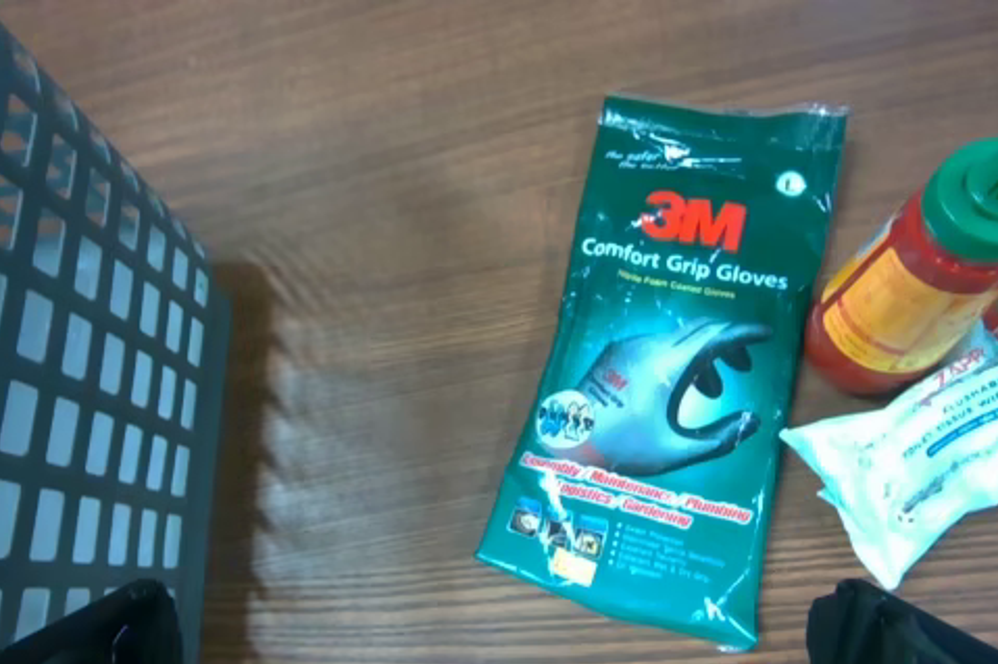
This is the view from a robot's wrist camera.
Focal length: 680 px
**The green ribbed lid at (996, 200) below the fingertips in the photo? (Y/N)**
N.

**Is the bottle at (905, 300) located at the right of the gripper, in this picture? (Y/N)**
Y

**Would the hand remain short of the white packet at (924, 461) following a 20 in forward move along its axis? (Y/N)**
N

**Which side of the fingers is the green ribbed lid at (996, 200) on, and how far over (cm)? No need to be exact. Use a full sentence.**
Lining my fingers up with the green ribbed lid at (996, 200) takes a sideways move of 16 cm to the right.

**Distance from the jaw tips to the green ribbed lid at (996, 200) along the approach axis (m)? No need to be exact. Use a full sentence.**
The forward distance from the fingertips along the approach axis to the green ribbed lid at (996, 200) is 0.14 m.

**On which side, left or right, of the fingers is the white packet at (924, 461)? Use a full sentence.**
With the gripper as reference, the white packet at (924, 461) sits to the right.

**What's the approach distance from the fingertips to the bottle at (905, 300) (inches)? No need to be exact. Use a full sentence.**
Depth-wise, along the approach, the bottle at (905, 300) lies in front of the fingers by 7 in.

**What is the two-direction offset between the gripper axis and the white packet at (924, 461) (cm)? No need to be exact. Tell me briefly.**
Shift 19 cm to the right and 10 cm down.

